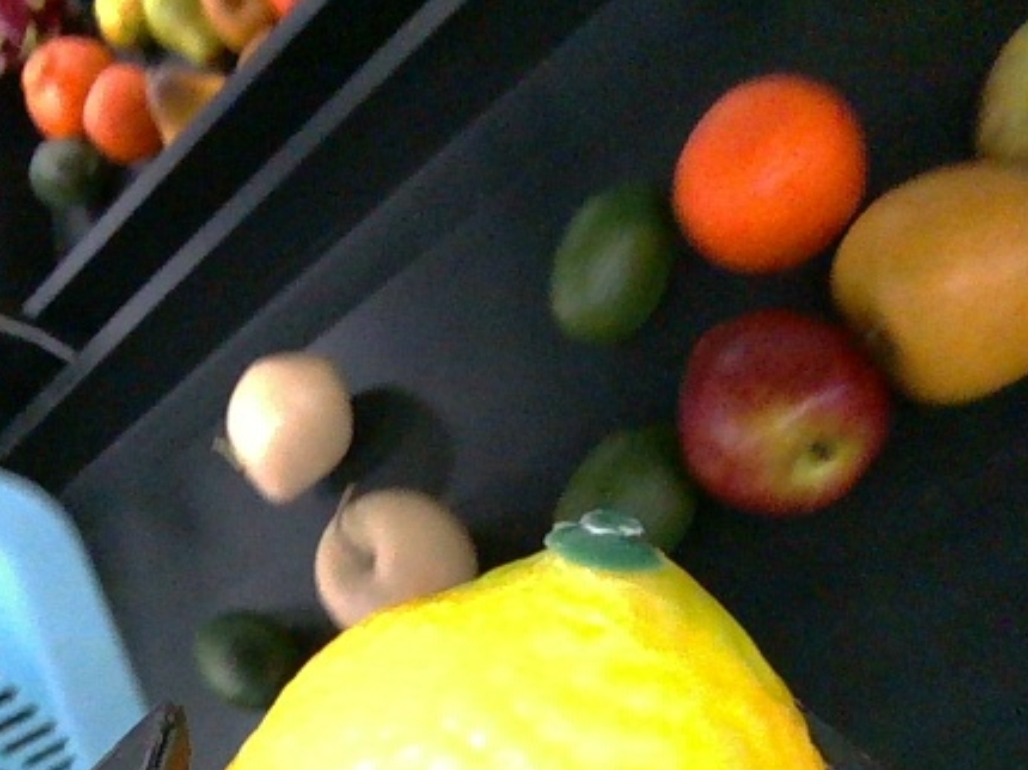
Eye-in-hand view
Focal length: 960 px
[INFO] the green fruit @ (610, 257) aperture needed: 6 centimetres
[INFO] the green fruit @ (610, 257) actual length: 8 centimetres
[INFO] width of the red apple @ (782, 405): 8 centimetres
